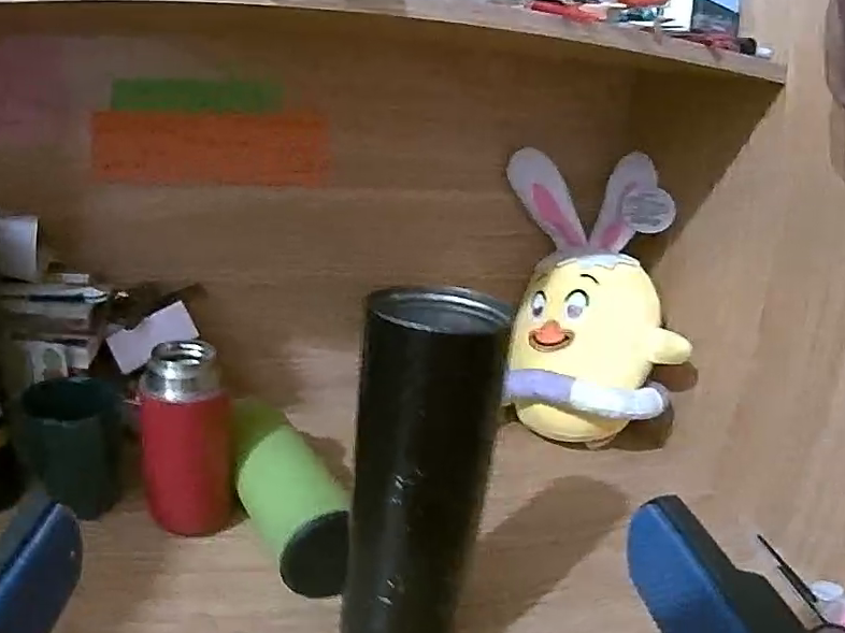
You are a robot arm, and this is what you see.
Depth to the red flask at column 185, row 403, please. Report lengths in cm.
39.5 cm or so.
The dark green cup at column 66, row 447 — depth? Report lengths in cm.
Depth: 39.7 cm.
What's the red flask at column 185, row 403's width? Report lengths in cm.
My estimate is 5.8 cm.
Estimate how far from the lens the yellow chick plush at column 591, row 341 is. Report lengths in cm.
Its depth is about 54.1 cm.
